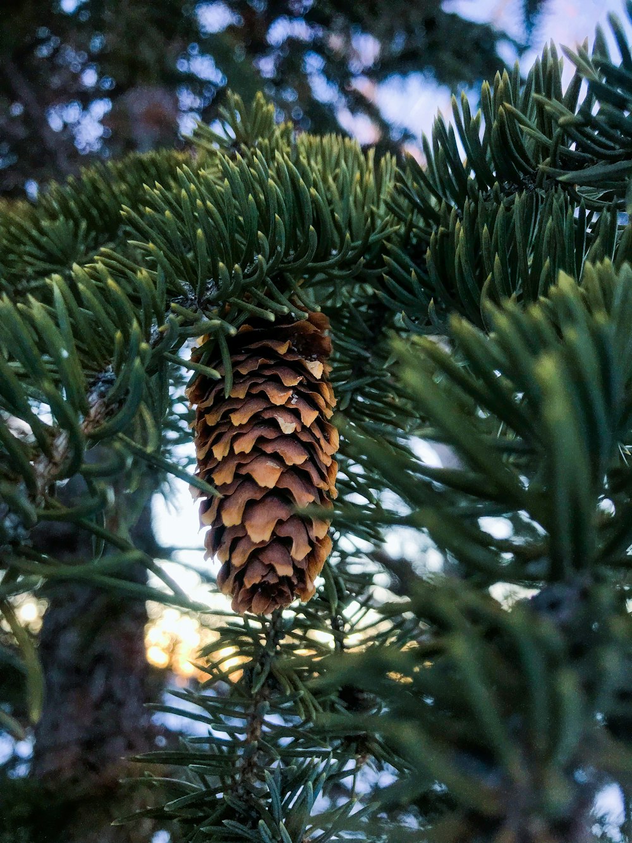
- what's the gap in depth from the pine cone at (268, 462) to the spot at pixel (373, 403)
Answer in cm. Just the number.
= 5.4
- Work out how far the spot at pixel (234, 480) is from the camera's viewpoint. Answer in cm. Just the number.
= 14.4
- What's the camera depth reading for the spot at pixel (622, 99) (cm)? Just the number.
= 12.5
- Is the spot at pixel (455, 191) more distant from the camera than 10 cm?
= Yes
